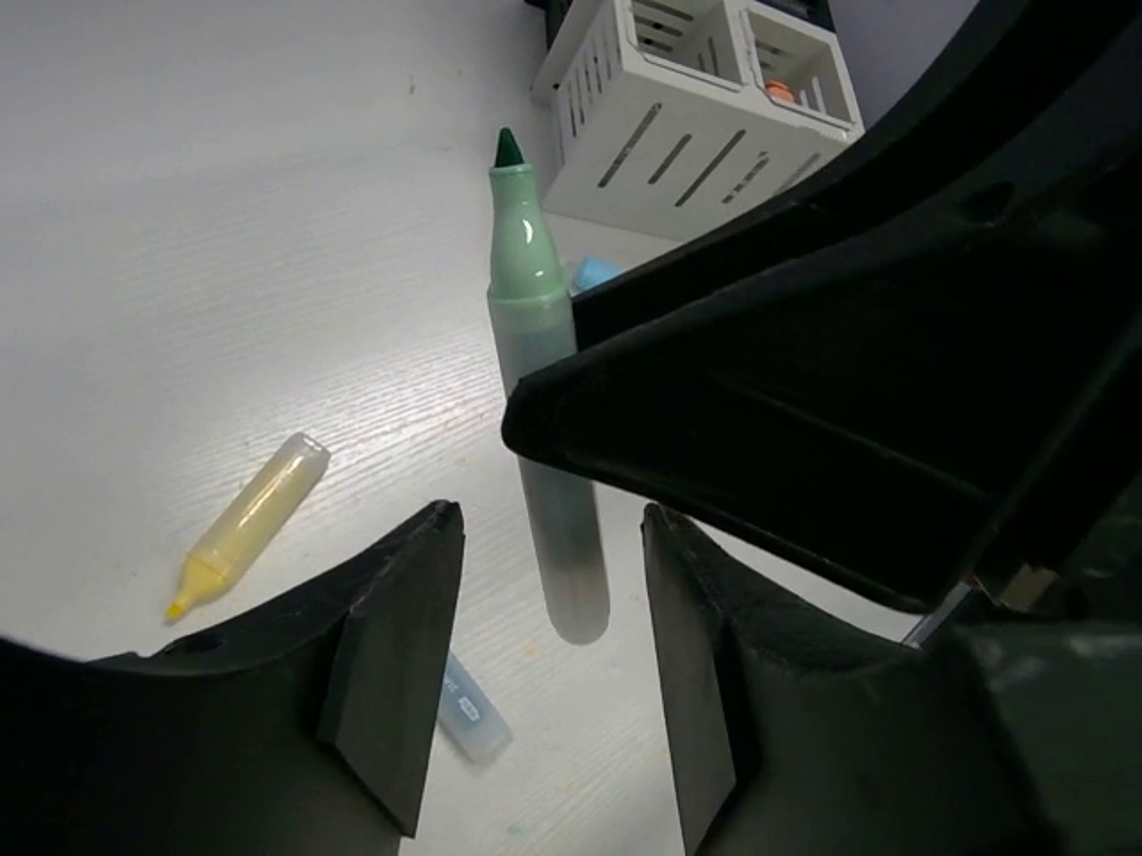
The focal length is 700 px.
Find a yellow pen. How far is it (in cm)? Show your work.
Position in the image: (250, 526)
Opposite edges: (168, 622), (317, 440)
Apparent size = √((317 - 168)² + (622 - 440)²) = 235 px
True size ≈ 10.5 cm
Distance = focal length × true size / apparent size = 700 × 10.5 / 235 = 31.3 cm
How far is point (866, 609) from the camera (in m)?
0.49
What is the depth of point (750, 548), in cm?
45.9
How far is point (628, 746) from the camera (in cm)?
37.7
